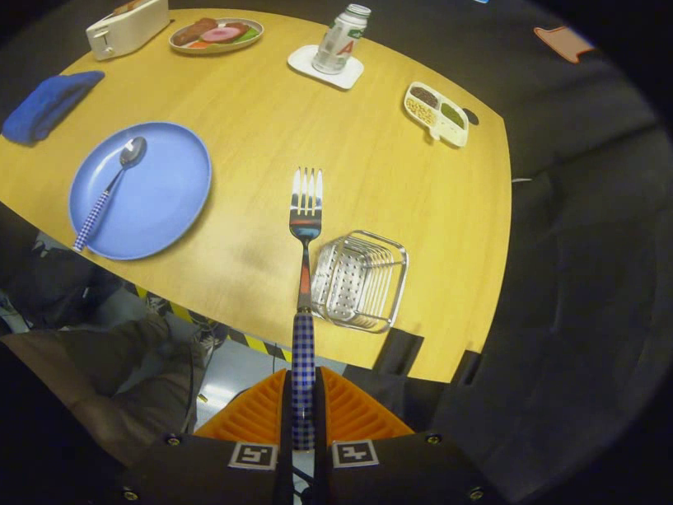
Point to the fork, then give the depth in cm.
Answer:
(305,231), 17.2 cm

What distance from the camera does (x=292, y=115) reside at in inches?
14.00

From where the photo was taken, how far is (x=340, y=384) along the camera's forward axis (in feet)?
0.380

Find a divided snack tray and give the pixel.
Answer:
(436,113)

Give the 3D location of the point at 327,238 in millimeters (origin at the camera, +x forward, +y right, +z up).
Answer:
(342, -11, 21)

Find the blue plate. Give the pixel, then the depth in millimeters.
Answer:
[159, 189], 276 millimeters

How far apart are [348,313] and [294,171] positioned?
22.6 centimetres

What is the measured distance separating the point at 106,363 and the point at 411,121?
0.848 m

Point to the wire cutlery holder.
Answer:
(361, 280)

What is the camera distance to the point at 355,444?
0.206 ft

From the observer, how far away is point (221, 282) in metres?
0.293

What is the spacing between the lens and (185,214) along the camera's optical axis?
276 mm

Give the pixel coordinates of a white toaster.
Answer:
(128,26)

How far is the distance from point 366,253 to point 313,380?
0.771 feet

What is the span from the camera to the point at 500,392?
41.2cm

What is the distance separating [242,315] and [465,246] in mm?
367

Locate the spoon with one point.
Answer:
[111,188]

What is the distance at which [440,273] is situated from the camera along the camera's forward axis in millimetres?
389

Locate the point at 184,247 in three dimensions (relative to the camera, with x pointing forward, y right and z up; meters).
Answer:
(0.285, -0.183, 0.008)

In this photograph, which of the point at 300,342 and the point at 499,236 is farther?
the point at 499,236

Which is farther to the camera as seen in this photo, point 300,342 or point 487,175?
point 487,175

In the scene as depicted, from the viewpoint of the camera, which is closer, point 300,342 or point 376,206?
point 300,342

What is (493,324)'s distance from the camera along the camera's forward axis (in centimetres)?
42.8
